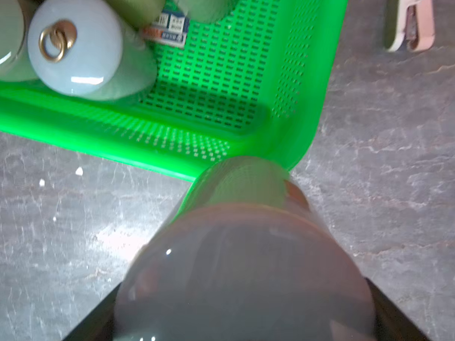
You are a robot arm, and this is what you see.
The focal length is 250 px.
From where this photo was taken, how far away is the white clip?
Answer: 26.3 centimetres
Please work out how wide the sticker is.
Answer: 4.2 centimetres
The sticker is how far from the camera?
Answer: 29.1 centimetres
